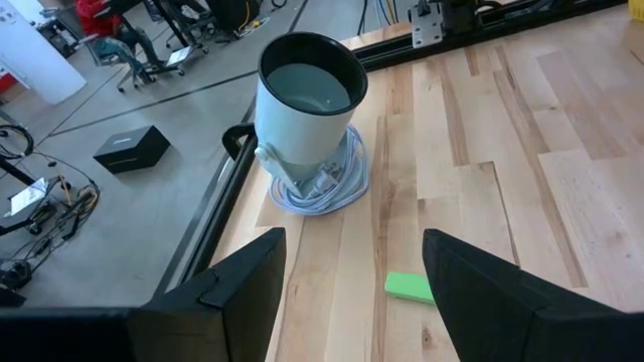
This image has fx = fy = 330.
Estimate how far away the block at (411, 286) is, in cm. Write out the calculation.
Actual span ≈ 2.5 cm
Edge pixels: (409, 299), (414, 273)
Span in pixels = √((414 - 409)² + (299 - 273)²) = 26 px
Depth = focal length · actual span / span in pixels = 330 · 2.5 / 26 = 31.7 cm
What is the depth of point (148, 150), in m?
2.61
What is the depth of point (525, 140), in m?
0.38
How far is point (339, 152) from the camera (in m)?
0.40
